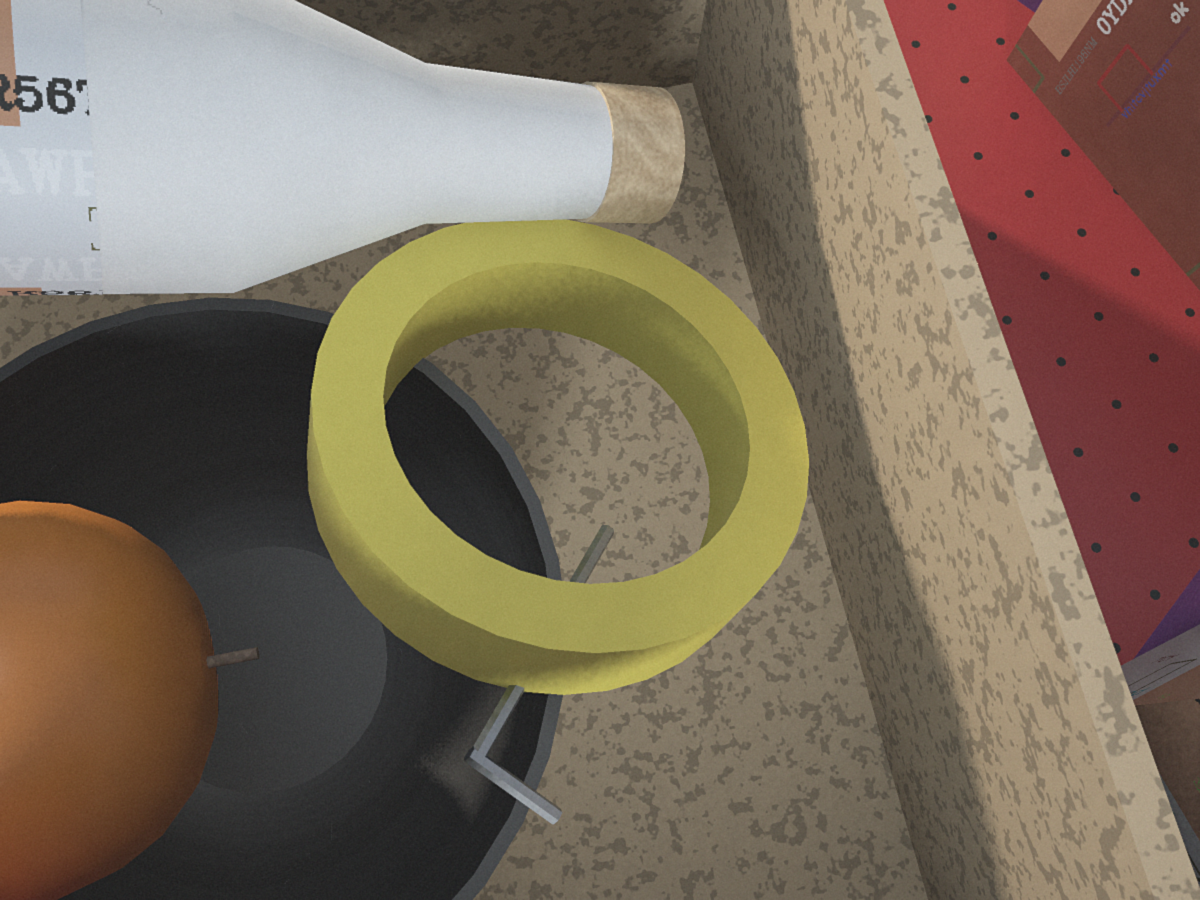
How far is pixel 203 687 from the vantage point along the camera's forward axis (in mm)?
216

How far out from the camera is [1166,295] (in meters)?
0.314

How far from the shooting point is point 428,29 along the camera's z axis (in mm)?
279

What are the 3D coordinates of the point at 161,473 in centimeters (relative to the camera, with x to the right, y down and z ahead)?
(-11.3, 0.6, 27.2)

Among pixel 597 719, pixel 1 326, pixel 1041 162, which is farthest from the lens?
pixel 1041 162

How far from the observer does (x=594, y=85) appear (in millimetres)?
227

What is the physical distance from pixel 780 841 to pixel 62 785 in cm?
16.6

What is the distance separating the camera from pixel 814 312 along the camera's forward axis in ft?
0.836

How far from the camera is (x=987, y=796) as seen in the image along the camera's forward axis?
0.210 meters

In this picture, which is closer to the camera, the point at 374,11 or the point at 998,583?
the point at 998,583

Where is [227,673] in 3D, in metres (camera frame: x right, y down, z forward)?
(-0.095, 0.057, 0.271)

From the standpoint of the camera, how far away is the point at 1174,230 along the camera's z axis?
0.310 meters

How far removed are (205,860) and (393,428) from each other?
11.2cm

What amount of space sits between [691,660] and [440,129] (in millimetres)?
149

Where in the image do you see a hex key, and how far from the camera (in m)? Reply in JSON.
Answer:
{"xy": [510, 701], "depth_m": 0.202}

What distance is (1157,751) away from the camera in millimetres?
221

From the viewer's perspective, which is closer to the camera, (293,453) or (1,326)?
(293,453)

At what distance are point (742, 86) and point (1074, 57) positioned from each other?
0.109 m
